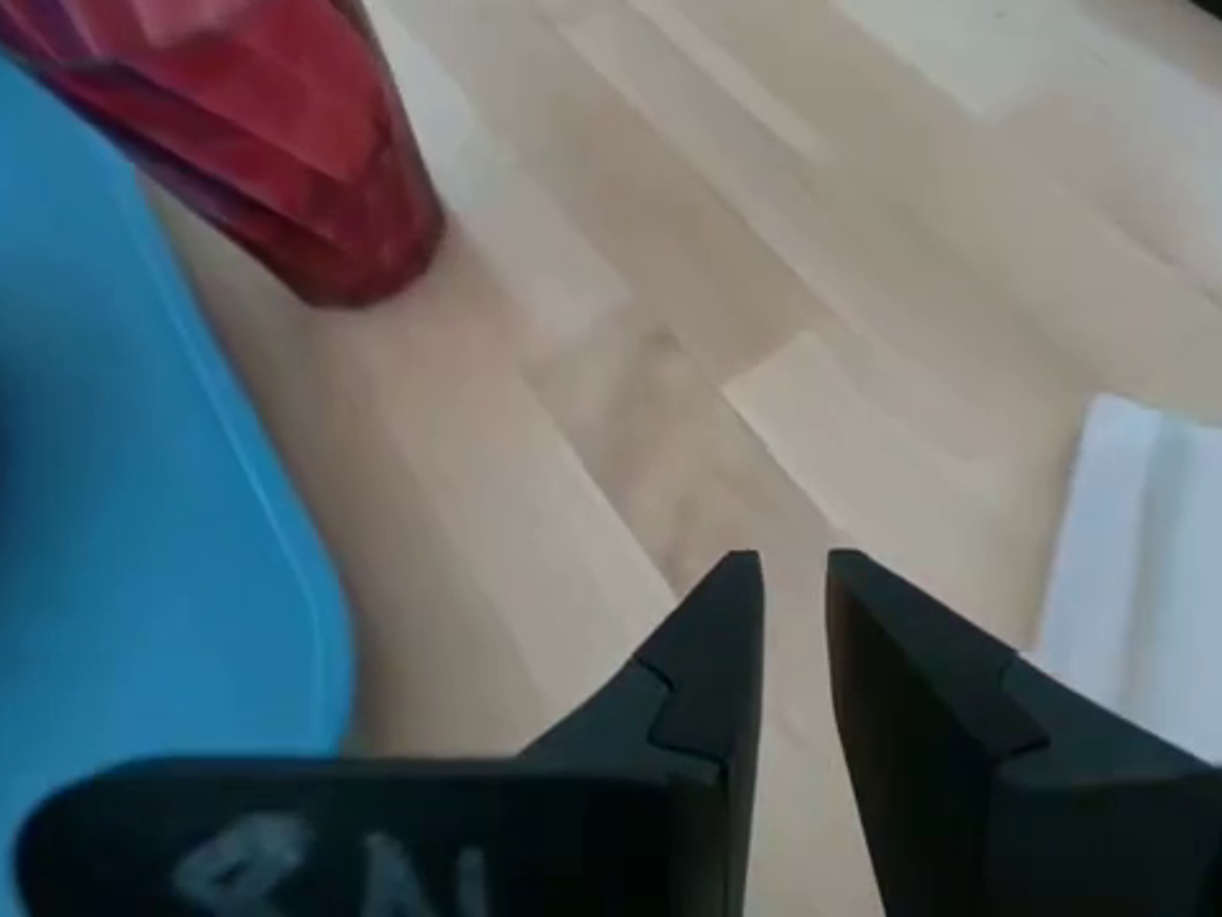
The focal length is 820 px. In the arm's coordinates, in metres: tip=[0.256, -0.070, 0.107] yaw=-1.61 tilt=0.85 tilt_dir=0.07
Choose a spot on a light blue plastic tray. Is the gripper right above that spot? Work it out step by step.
Light blue plastic tray: at (131, 632)
Spot straight below the gripper: (801, 729)
Offset right in the image: about -0.186 m
Offset up in the image: about 0.030 m
Image right, in the arm's axes = (cos(yaw), sin(yaw)) = (cos(-1.61), sin(-1.61)) = (-0.039, -0.999)
Image up, in the arm's axes = (-sin(yaw), cos(yaw)) = (0.999, -0.039)
Move = offset right * image right + offset up * image up = -0.186 * (-0.039, -0.999) + 0.030 * (0.999, -0.039) = (0.037, 0.185) m
Target = tip + move = (0.256, -0.070) + (0.037, 0.185) = (0.293, 0.115) m
Distance to move = sqrt(0.037^2 + 0.185^2) = 0.189 m
Lined up (within 0.02 m)? 0.189 >= 0.02, so no
